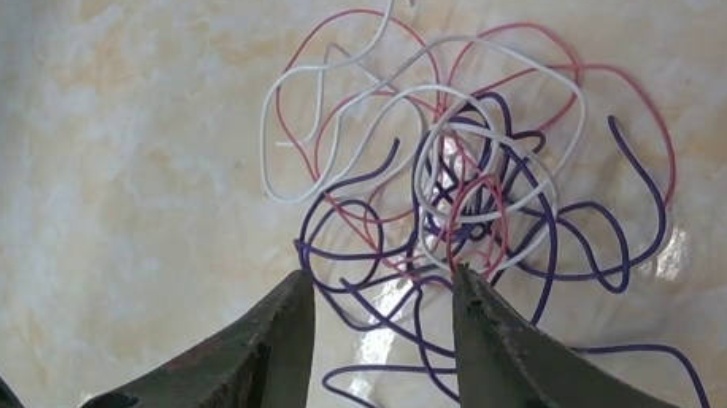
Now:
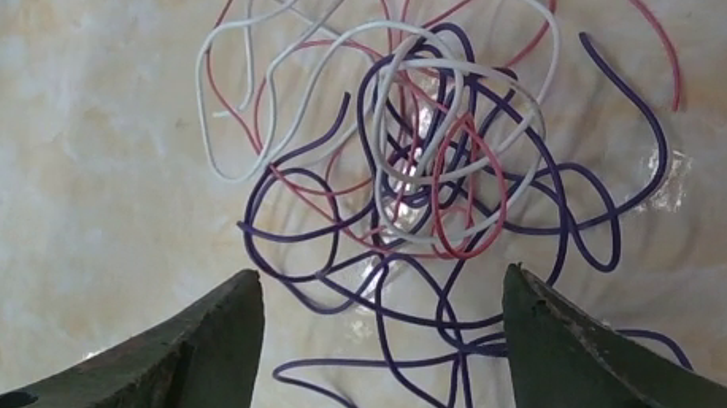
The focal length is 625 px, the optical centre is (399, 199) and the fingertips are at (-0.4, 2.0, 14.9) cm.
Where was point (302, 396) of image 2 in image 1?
out of view
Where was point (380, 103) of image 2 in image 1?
[425, 151]
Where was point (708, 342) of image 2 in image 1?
[710, 354]
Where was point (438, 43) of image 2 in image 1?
[481, 108]
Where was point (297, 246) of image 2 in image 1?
[344, 264]
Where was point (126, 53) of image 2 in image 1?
[192, 103]
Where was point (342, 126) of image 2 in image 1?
[390, 165]
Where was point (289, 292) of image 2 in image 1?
[335, 313]
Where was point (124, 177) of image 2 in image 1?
[182, 212]
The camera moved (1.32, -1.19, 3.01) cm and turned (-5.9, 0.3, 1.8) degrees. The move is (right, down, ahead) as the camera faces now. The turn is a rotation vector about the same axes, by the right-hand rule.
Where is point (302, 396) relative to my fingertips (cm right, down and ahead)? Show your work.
In image 1: out of view, so can't triangulate
Depth ≈ 22.4 cm
Right of the camera = (x - centre x) * depth / focal length = (302 - 399) * 22.4 / 625 = -3.5 cm
Down from the camera = (y - centre y) * depth / focal length = (396 - 199) * 22.4 / 625 = 7.1 cm
Offset = (right, down, depth) - fingertips = (-3.5, 7.1, 22.4) - (-0.4, 2.0, 14.9) = (-3.1, 5.1, 7.5) cm
Between the fingers? no
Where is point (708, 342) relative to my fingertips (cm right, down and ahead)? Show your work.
In image 1: (710, 354)
Lens distortion: small
Corrected for the turn = (710, 354) rotated by (5.9, -0.3, -1.8) degrees = (704, 277)
Shift in y = 277 - 342 = -65 px
Pixels from centre = 277 - 199 = 78 px
Depth = (focal length * move down - pixels from centre * move ahead) / shift = (625 * (-1.19) - 78 * 3.01) / (-65) = (-743.75 - 234.78) / (-65) = -978.53 / (-65) = 15.1 cm
Right of the camera = (x - centre x) * depth / focal length = (708 - 399) * 15.1 / 625 = 7.5 cm
Down from the camera = (y - centre y) * depth / focal length = (342 - 199) * 15.1 / 625 = 3.5 cm
Offset = (right, down, depth) - fingertips = (7.5, 3.5, 15.1) - (-0.4, 2.0, 14.9) = (7.9, 1.5, 0.2) cm
Between the fingers? no
